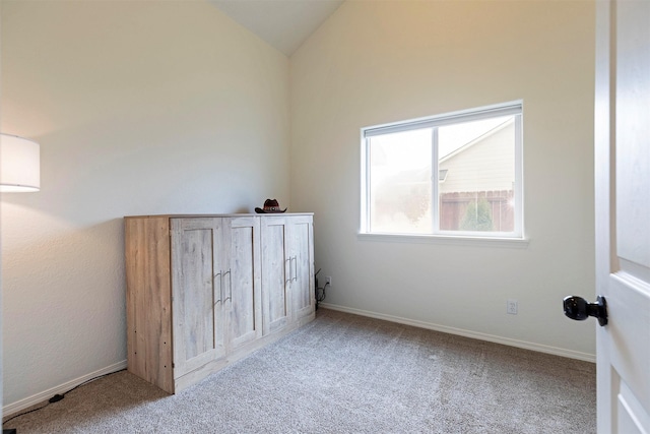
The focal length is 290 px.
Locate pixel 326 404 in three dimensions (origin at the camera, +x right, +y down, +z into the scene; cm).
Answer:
(1, 110, 173)

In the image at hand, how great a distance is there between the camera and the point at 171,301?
1820 mm

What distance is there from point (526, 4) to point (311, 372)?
3.25 meters

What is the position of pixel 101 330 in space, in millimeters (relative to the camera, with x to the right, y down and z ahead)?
(-1528, 776, 2012)

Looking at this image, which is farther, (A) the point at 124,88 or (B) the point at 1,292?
(A) the point at 124,88

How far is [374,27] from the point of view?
3.06 meters

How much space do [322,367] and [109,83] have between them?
2.50m

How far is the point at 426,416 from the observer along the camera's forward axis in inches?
64.3

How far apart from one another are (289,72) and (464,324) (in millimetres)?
3392

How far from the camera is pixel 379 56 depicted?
3.04 meters

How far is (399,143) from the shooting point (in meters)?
3.11

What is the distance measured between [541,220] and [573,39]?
4.43 ft

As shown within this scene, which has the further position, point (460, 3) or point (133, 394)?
point (460, 3)

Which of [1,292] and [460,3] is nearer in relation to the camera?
[1,292]

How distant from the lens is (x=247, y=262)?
2.33 metres

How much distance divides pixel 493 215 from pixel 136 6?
3289mm

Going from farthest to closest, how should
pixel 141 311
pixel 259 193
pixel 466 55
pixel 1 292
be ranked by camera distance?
pixel 259 193 → pixel 466 55 → pixel 141 311 → pixel 1 292

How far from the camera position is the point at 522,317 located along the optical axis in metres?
2.41

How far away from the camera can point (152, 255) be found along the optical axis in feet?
6.27

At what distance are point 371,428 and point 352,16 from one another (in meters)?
3.65

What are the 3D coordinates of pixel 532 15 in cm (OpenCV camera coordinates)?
(163, -158, 231)

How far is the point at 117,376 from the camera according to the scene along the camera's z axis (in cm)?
202

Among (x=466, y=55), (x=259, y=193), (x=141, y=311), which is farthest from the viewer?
(x=259, y=193)
